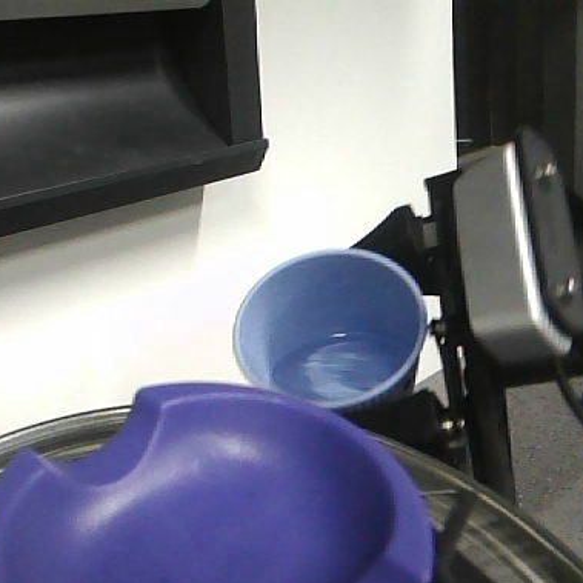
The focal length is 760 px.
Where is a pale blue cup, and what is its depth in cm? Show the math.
Pixel: (331, 323)
Endpoints: (241, 304), (421, 347)
Size in the image = √((421 - 241)² + (347 - 304)²) = 185 px
Physical size ≈ 8.1 cm
Distance from the camera = focal length × physical size / size in the image = 760 × 8.1 / 185 = 33.3 cm
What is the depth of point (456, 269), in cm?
31.9
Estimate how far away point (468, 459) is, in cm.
31.8
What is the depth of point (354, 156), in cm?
76.0
